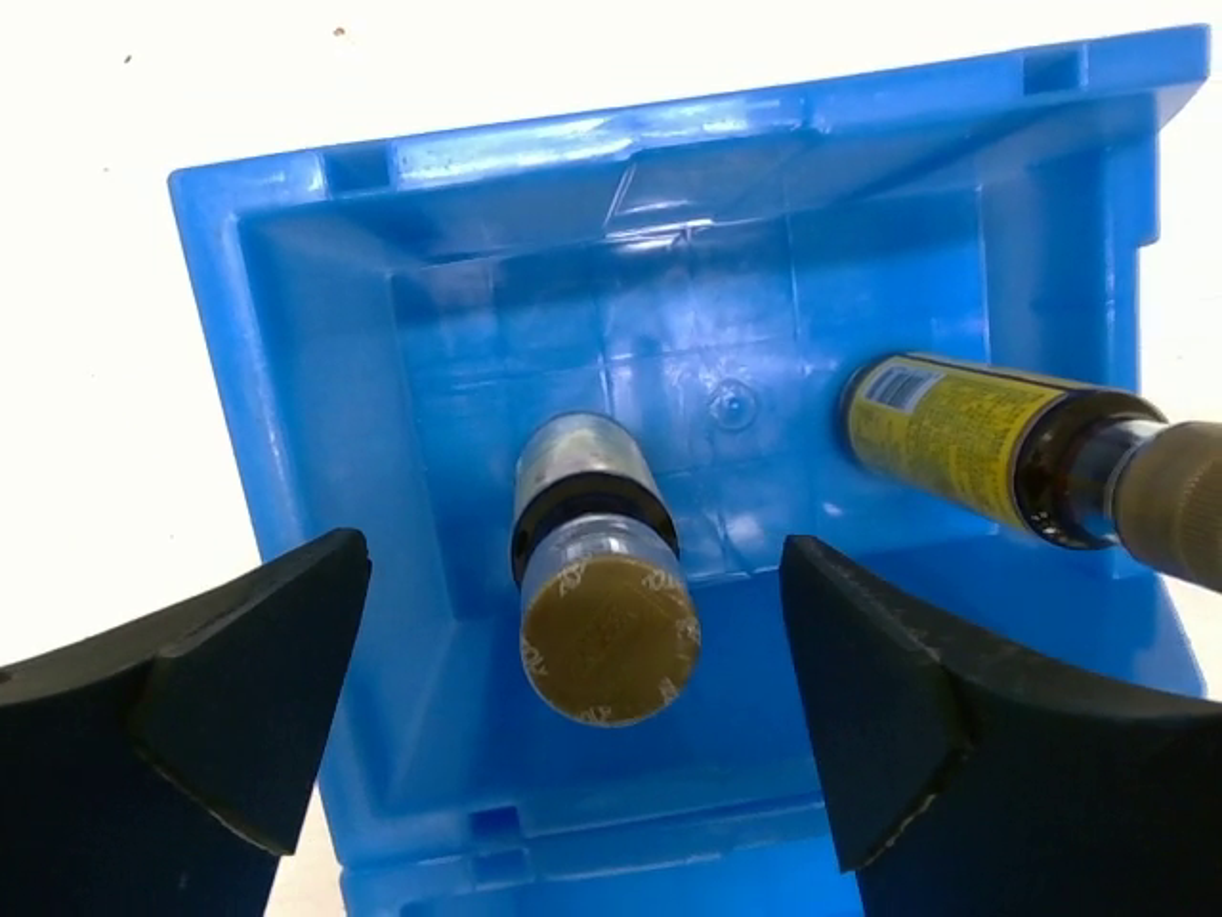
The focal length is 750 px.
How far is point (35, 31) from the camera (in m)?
0.234
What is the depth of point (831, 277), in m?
0.256
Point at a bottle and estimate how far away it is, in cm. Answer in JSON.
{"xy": [1075, 463], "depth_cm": 15.3}
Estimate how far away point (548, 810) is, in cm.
16.8
